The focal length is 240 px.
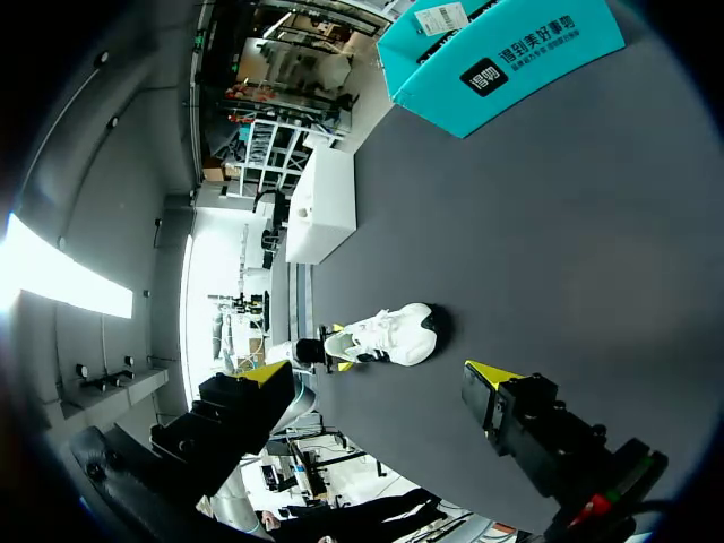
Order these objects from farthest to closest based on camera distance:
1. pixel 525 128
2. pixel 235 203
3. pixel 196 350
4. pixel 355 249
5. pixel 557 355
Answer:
pixel 235 203 > pixel 196 350 > pixel 355 249 > pixel 525 128 > pixel 557 355

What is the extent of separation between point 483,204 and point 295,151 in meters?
4.592

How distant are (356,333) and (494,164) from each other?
0.402 meters

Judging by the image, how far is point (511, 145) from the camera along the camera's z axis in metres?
0.274

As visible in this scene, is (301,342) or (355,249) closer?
(301,342)

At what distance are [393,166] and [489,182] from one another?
0.294 m

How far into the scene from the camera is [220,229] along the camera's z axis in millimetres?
4231

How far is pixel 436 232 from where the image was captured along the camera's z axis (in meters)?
0.416

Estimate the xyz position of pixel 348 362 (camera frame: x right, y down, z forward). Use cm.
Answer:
(-7.8, 21.9, 58.9)

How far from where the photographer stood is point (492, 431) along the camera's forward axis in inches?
2.89

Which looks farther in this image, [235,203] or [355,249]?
[235,203]

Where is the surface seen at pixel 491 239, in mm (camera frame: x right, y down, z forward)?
(164, -57, 317)

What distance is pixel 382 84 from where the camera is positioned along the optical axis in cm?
223.0

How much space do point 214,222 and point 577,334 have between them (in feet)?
18.594

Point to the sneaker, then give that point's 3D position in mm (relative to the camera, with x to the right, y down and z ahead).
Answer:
(387, 335), at (15, 97, 397)

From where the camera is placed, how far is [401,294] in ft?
1.633

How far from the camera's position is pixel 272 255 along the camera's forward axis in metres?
3.852

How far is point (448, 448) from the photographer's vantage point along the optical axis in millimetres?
338
